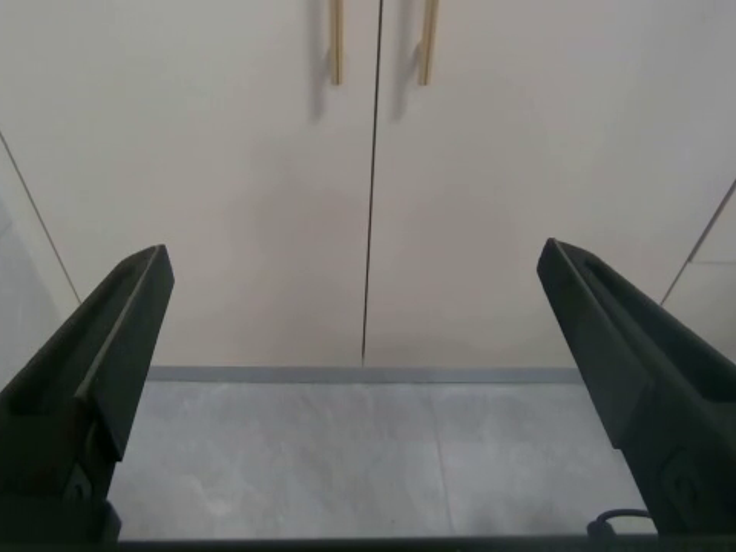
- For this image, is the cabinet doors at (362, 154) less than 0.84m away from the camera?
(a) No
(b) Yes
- b
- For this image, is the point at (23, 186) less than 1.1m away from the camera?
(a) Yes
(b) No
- a
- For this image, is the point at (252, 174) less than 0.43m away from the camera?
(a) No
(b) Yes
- a
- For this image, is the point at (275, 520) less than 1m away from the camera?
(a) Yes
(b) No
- a
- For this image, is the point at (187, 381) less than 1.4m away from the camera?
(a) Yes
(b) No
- a
